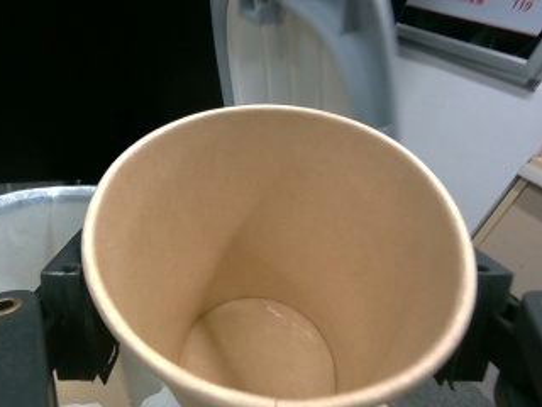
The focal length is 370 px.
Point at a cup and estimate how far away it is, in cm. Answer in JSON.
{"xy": [282, 262], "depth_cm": 14.3}
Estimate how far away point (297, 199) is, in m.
0.12
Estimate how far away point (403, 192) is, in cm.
8.5
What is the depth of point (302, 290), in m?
0.15
